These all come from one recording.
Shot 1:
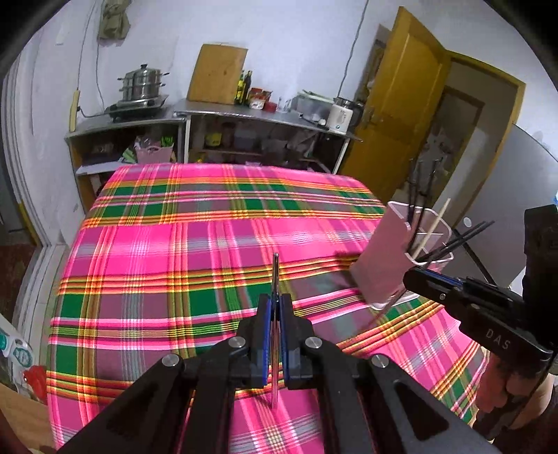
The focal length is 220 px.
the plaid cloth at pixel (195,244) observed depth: 12.4 inches
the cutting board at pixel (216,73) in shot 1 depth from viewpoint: 41.0 inches
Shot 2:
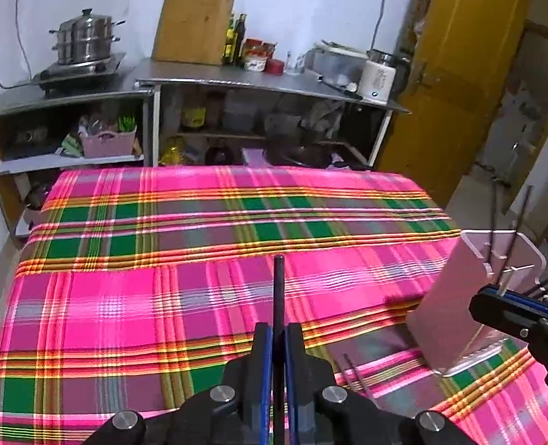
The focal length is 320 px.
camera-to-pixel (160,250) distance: 14.8 inches
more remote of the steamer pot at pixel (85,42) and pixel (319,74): Pixel (319,74)
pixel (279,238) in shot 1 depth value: 14.6 inches
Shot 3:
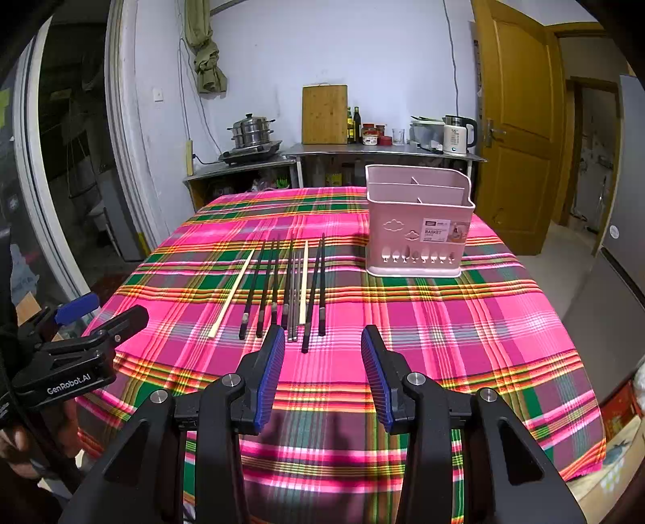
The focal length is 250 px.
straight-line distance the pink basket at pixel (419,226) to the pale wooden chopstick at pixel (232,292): 10.8 inches
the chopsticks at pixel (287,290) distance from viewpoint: 13.3 inches
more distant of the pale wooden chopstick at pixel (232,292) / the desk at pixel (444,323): The pale wooden chopstick
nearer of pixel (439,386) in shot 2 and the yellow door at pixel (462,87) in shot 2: Pixel (439,386) in shot 2
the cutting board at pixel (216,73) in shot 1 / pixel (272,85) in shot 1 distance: 16.3 inches
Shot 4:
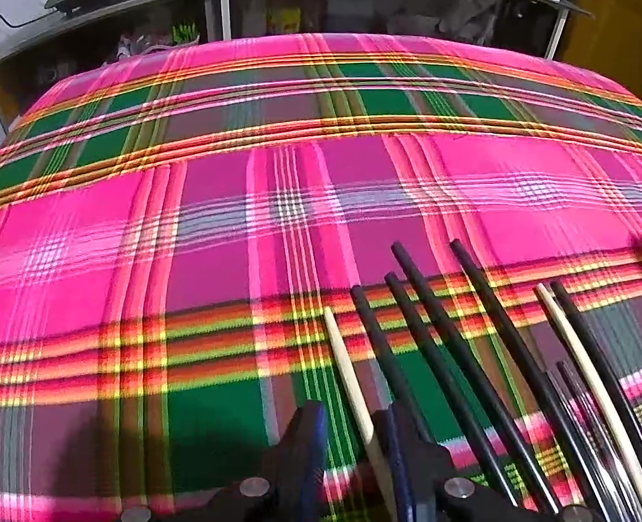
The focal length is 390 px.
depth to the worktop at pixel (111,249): 6.7 inches
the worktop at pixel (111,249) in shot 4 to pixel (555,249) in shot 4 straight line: 8.6 inches
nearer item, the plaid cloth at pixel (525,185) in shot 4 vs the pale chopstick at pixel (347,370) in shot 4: The pale chopstick
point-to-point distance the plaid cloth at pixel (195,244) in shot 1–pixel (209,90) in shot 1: 52.6 inches
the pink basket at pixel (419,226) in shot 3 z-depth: 11.9 inches
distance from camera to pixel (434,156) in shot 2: 67.5 inches
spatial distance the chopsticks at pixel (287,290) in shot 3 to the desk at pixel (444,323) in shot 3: 8.2 inches
